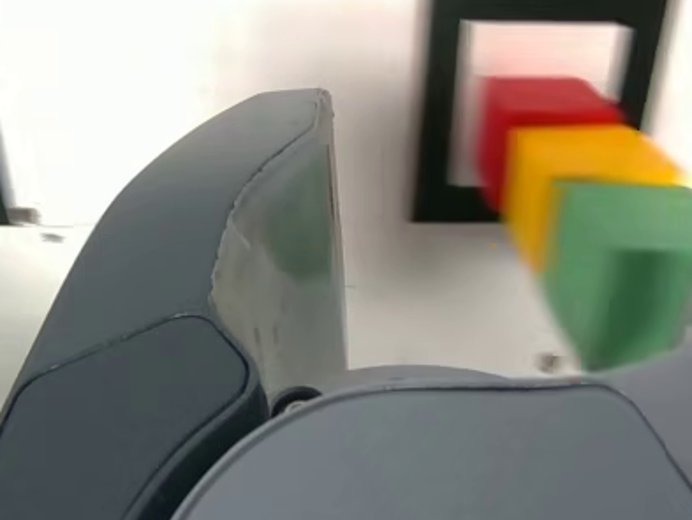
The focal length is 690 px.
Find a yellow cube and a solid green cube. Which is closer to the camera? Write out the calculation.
Yellow cube: pixel (544, 154), depth ~ 22.0 cm
Solid green cube: pixel (622, 263), depth ~ 17.3 cm
Compare the depths: 17.3 < 22.0
Closer: solid green cube
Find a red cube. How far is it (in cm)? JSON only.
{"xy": [516, 101], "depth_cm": 24.8}
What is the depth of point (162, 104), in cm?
27.5
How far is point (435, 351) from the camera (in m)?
0.328
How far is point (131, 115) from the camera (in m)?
0.277
